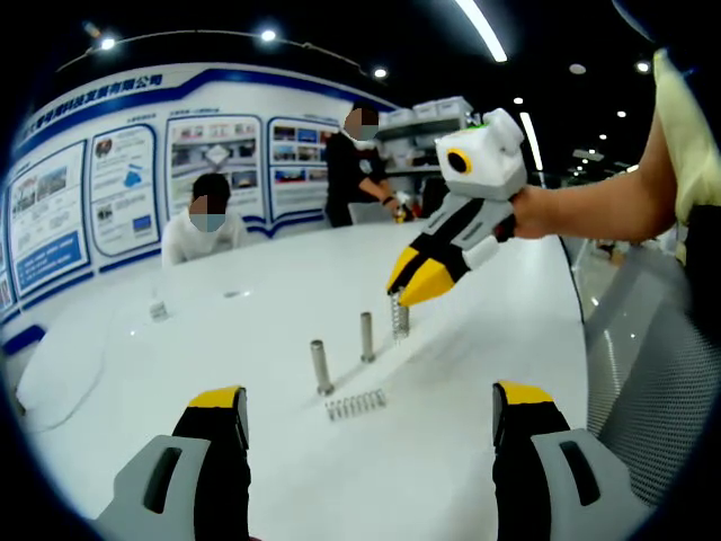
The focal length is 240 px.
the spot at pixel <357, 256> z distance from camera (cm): 72
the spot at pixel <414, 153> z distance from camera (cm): 256
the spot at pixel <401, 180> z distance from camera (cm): 282
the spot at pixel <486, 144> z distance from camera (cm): 16
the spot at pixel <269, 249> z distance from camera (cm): 89
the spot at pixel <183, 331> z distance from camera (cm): 31
